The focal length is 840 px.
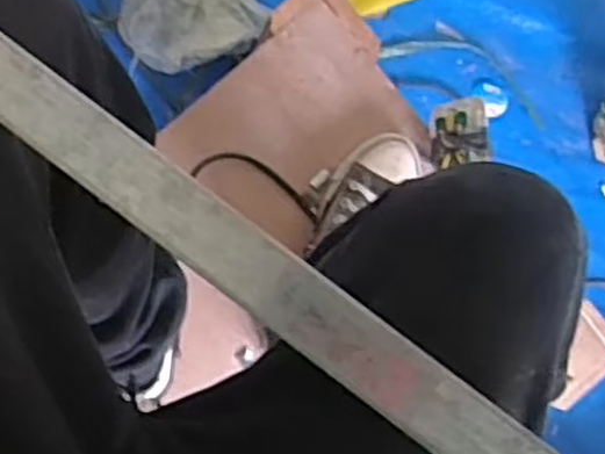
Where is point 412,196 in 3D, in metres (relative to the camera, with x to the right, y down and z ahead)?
(0.057, -0.016, 0.452)

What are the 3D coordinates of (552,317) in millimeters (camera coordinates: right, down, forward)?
(128, 47, 445)

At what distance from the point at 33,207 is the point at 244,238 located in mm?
125

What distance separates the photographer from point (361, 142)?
0.959 meters

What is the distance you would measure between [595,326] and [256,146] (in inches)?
17.47

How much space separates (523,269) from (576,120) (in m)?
1.303

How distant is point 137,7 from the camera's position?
4.818 ft

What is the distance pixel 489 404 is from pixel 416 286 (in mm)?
68

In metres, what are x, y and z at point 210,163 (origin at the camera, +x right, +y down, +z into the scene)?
(-0.100, -0.068, 0.902)

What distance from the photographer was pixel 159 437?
17.66 inches

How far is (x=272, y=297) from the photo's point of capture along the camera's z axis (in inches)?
16.50

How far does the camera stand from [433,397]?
0.418 metres

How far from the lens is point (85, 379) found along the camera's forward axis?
0.448 metres

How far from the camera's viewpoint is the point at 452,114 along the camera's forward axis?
941mm

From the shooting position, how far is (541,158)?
1.643 metres

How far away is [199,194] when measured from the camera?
1.393 feet
